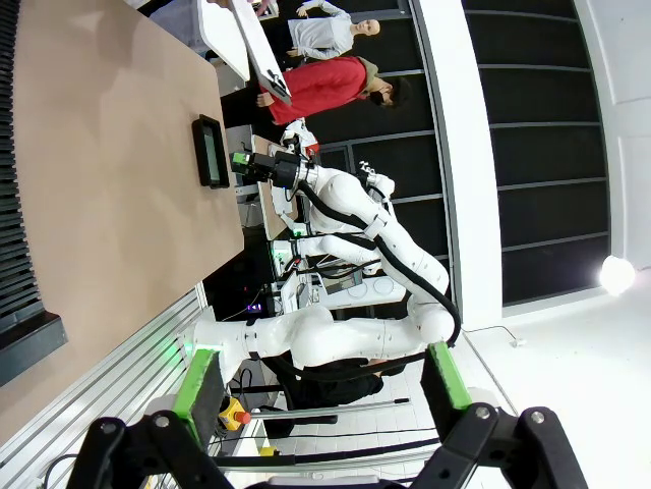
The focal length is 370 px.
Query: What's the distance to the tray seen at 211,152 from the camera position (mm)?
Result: The z-distance from the camera to the tray seen at 211,152 is 915 mm.
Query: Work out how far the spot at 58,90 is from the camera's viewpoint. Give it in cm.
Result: Looking through the camera, the spot at 58,90 is about 36.2 cm away.
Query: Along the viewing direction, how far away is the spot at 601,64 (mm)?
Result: The spot at 601,64 lies at roughly 3772 mm from the camera.
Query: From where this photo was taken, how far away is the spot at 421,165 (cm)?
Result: The camera is separated from the spot at 421,165 by 464.3 cm.
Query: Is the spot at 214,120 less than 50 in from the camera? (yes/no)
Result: Yes.
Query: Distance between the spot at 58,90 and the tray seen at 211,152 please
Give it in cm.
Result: The vector from the spot at 58,90 to the tray seen at 211,152 has a length of 55.8 cm.
